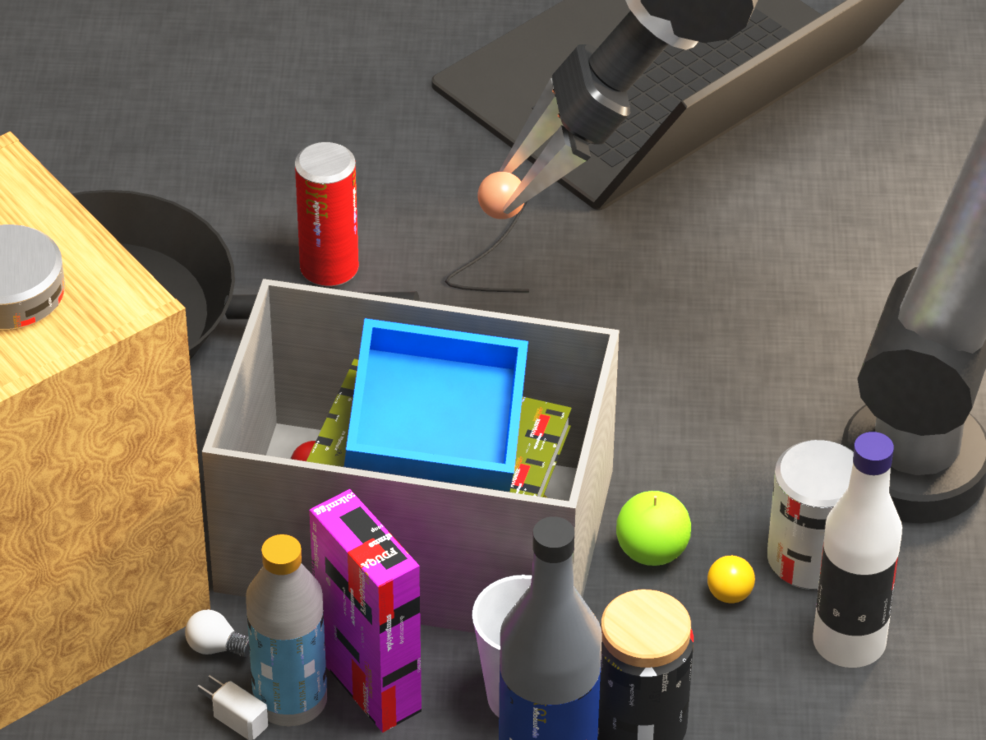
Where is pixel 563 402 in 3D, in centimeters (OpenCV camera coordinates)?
(5.9, 2.7, 282.4)

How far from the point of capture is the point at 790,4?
10.822 feet

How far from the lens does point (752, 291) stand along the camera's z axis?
303.5 centimetres

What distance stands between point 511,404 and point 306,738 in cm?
31.3

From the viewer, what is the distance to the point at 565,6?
10.810 feet

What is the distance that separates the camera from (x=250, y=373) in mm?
2772

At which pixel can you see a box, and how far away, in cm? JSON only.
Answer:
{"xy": [368, 609], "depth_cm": 259.1}

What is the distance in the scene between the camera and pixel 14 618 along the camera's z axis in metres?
2.609

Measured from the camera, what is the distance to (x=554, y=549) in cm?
242.1

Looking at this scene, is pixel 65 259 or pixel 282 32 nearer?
pixel 65 259

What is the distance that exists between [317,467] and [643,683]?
30.9 cm

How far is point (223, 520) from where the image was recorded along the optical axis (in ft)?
8.909

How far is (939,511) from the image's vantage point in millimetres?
2828

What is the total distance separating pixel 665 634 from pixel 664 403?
39.2 centimetres

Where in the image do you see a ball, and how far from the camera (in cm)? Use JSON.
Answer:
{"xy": [730, 579], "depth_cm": 275.1}

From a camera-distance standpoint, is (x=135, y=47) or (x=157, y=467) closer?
(x=157, y=467)

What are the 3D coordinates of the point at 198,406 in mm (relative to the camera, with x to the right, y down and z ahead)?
(-256, 32, 2931)

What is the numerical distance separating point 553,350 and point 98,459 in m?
0.424

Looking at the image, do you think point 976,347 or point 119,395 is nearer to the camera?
point 119,395
